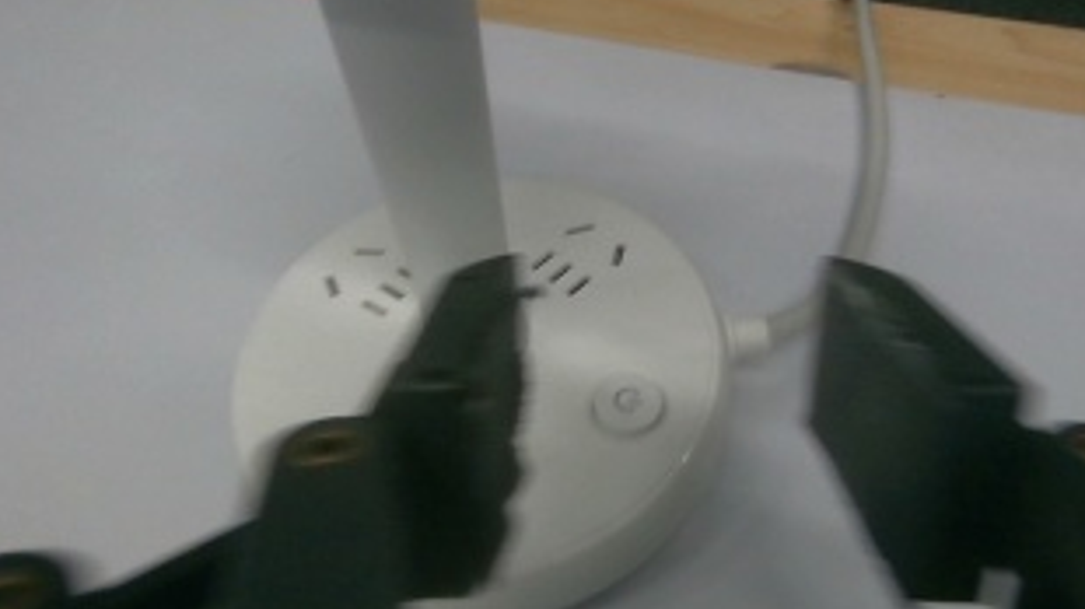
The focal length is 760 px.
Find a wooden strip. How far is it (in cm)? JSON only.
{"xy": [1079, 61], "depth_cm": 33.3}
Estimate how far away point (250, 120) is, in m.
0.286
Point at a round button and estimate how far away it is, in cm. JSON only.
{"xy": [628, 404], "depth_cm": 16.7}
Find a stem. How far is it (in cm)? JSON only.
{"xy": [411, 106], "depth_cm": 12.1}
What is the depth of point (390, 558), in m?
0.056
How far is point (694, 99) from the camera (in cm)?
28.8
